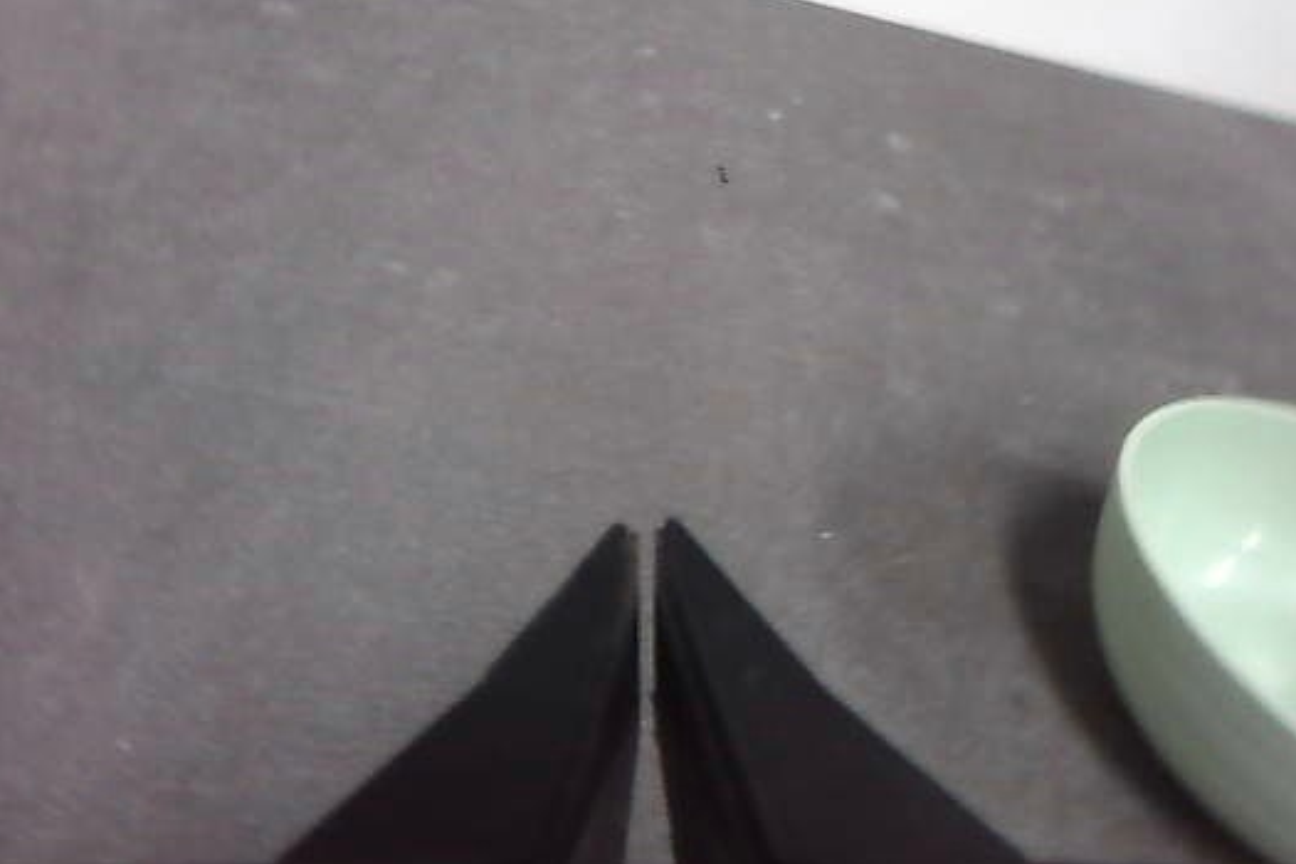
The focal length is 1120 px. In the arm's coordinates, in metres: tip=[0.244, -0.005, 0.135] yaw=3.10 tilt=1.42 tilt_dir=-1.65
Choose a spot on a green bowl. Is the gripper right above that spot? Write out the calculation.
Green bowl: pixel (1272, 620)
Where the gripper would land: below the picture
Gap right in the picture ≈ 0.199 m
Gap up in the picture ≈ 0.131 m
Picture right, in the arm's axes = (cos(yaw), sin(yaw)) = (cos(3.10), sin(3.10)) = (-0.999, 0.042)
Picture up, in the arm's axes = (-sin(yaw), cos(yaw)) = (-0.042, -0.999)
Move = gap right × picture right + gap up × picture up = 0.199 × (-0.999, 0.042) + 0.131 × (-0.042, -0.999) = (-0.204, -0.123) m
New position = tip + move = (0.244, -0.005) + (-0.204, -0.123) = (0.040, -0.128) m
Distance to move = √((-0.204)² + (-0.123)²) = 0.238 m
Lined up (within 0.02 m)? 0.238 ≥ 0.02, so no
